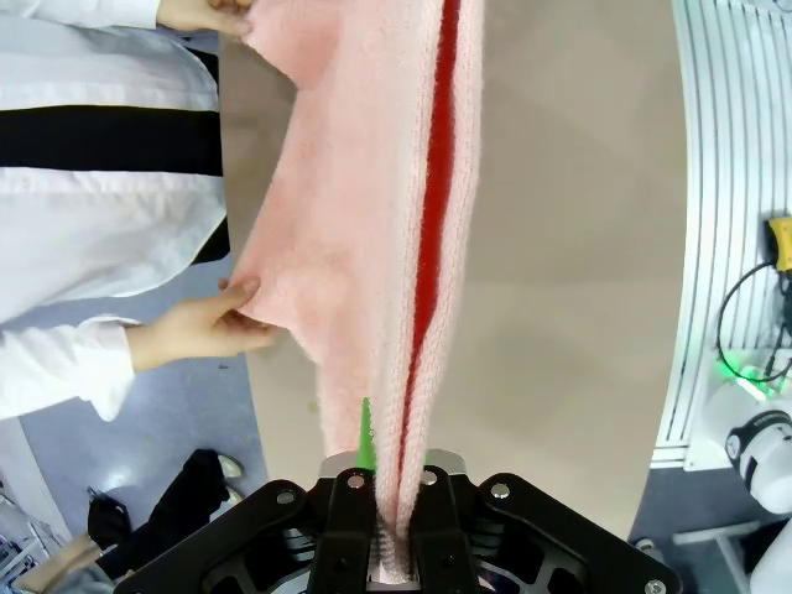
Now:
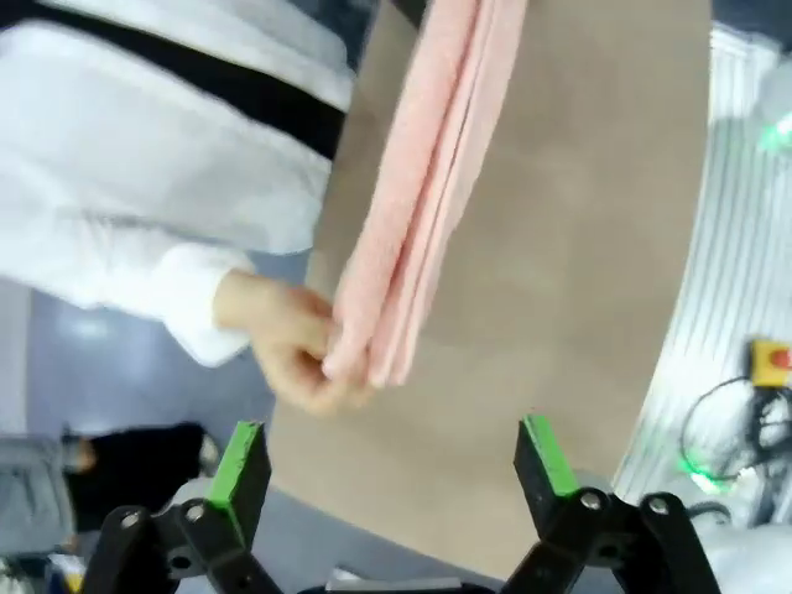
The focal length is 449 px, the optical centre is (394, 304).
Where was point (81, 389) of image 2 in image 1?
[88, 450]
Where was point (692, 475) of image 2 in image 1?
[738, 381]
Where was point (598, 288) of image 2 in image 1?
[593, 218]
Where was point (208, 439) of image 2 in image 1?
[224, 459]
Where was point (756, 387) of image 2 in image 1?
[781, 272]
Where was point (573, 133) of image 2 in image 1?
[509, 31]
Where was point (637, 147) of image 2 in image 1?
[594, 30]
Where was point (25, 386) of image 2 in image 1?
[38, 466]
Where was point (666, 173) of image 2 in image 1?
[638, 54]
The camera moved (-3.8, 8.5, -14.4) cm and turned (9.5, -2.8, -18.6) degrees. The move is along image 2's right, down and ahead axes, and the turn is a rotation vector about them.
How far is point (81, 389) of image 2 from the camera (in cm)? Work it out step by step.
In image 1: (88, 450)
Lens distortion: too large to triangulate
Depth by eye ≈ 228.2 cm
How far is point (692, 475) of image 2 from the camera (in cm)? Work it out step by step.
In image 1: (738, 381)
Lens distortion: too large to triangulate
Depth by eye ≈ 66.4 cm
